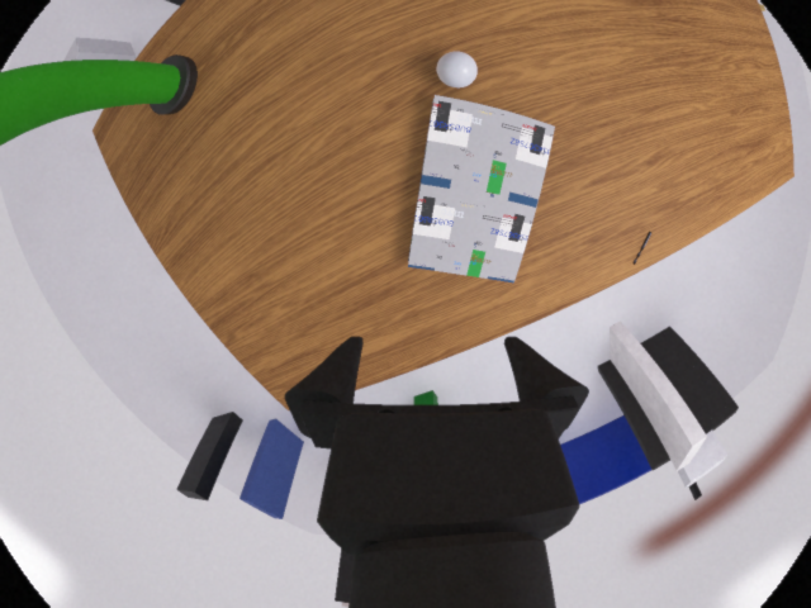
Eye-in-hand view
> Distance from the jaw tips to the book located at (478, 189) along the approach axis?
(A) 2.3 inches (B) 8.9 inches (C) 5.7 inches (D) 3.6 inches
B
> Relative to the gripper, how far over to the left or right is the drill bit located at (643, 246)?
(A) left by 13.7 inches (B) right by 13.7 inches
B
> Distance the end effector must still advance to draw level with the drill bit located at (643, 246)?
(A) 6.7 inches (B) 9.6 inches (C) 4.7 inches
B
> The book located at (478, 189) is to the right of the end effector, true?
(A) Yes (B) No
A
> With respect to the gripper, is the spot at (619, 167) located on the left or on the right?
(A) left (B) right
B
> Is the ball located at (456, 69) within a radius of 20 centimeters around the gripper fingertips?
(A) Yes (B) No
B
